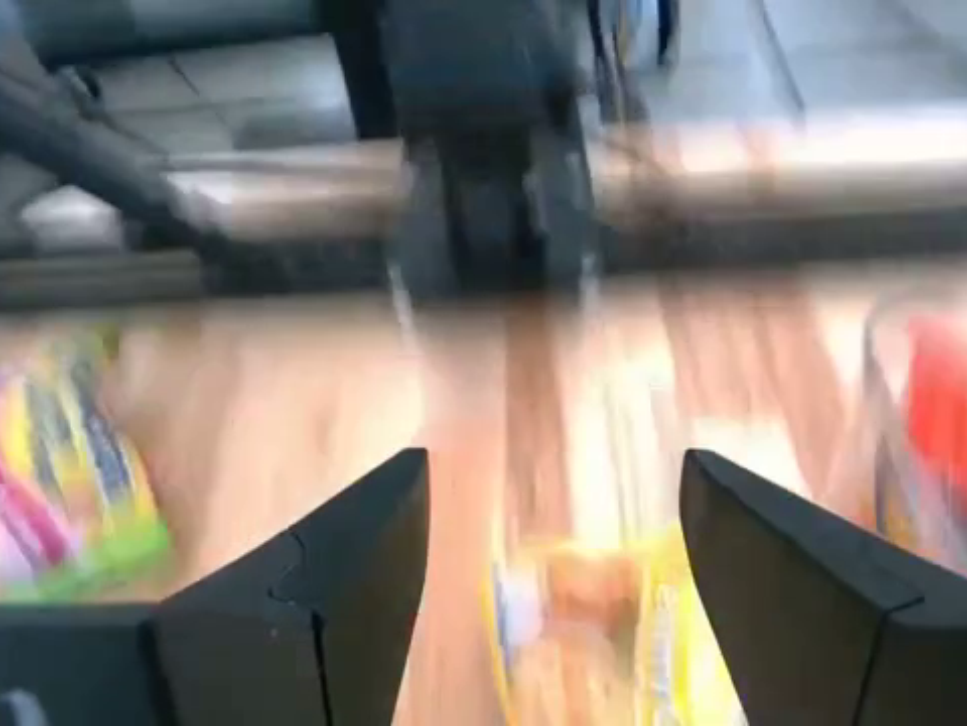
lateral correction for the yellow packet at pixel (x=591, y=626) ... Right.
jaw tips to the yellow packet at pixel (x=591, y=626) forward along the gripper's axis ... 0.07 meters.
Image up/down needed from the gripper's centerline for the yellow packet at pixel (x=591, y=626) ... Down.
